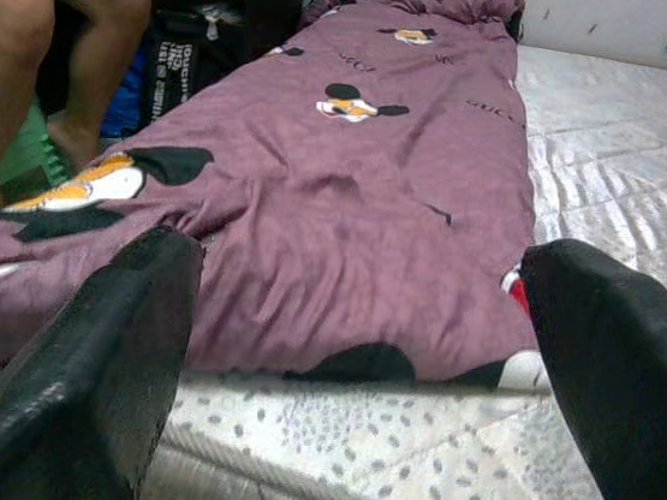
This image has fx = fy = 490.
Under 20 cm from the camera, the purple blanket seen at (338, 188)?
No.
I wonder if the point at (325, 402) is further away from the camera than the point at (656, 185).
No.
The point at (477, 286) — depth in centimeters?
38.6
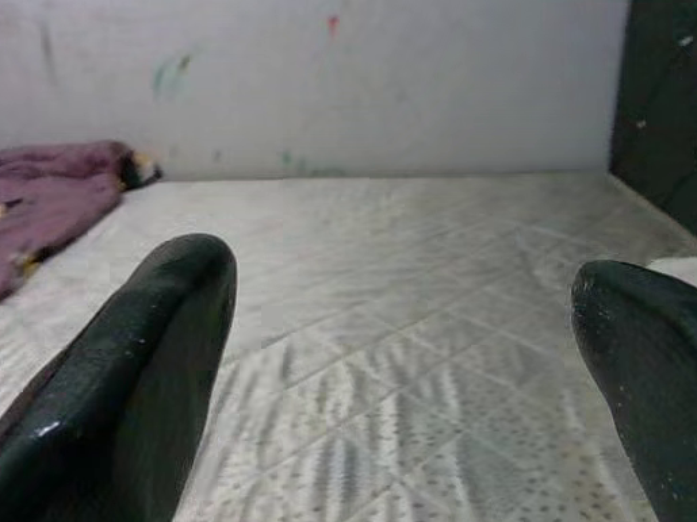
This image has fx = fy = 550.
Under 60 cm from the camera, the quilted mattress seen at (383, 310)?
No.
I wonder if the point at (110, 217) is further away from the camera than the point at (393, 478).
Yes.
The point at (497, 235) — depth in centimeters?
107.8
